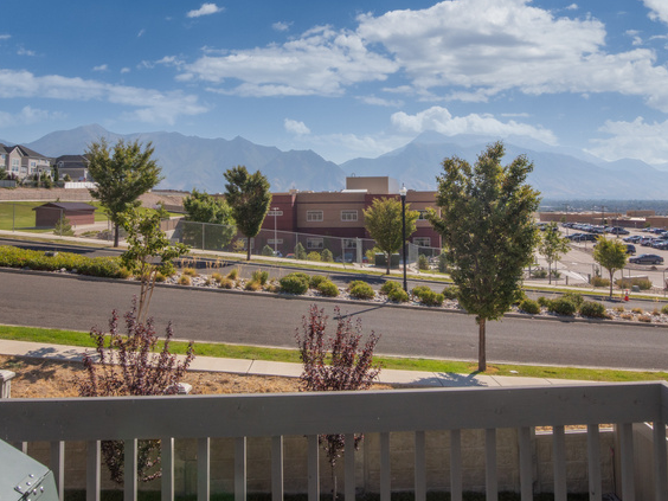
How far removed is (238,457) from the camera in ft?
7.94

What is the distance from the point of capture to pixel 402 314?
2220 cm

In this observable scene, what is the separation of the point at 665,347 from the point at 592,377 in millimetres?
7183

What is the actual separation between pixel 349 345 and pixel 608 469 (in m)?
4.67

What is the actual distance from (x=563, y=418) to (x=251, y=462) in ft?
22.9

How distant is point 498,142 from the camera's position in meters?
16.1

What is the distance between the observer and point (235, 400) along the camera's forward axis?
8.07 feet

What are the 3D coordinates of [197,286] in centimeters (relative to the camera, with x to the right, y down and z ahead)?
(-543, 140, 2291)

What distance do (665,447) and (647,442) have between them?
23.8ft

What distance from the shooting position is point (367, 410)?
2.50 metres

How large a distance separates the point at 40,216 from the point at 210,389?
41220 millimetres

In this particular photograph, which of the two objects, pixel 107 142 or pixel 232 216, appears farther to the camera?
pixel 232 216

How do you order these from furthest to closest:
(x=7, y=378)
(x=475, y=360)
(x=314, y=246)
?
(x=314, y=246), (x=475, y=360), (x=7, y=378)

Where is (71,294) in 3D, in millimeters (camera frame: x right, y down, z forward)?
(-8504, 1420, 18559)

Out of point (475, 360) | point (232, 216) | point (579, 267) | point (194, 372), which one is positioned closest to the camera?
point (194, 372)

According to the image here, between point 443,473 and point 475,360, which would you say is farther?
point 475,360

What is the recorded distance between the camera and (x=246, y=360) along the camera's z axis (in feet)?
42.3

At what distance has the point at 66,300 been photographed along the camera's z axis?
58.0 ft

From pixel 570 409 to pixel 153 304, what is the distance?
1767cm

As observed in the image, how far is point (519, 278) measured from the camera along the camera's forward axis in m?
16.2

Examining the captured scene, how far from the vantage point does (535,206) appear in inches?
639

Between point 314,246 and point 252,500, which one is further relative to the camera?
point 314,246

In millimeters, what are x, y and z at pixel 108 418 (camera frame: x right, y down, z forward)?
(-937, 697, 2391)
